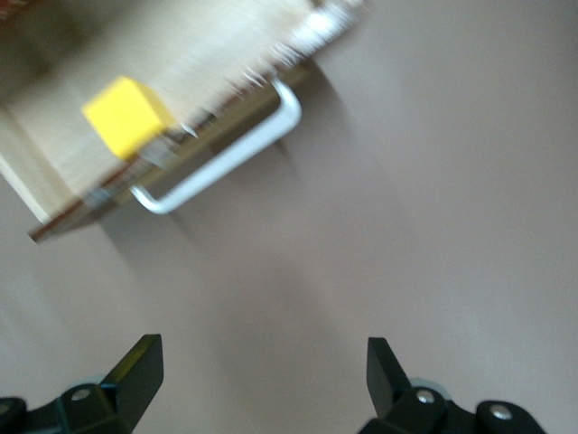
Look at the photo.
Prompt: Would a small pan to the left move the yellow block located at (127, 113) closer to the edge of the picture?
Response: No.

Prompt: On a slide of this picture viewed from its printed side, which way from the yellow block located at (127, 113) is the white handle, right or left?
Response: Right.

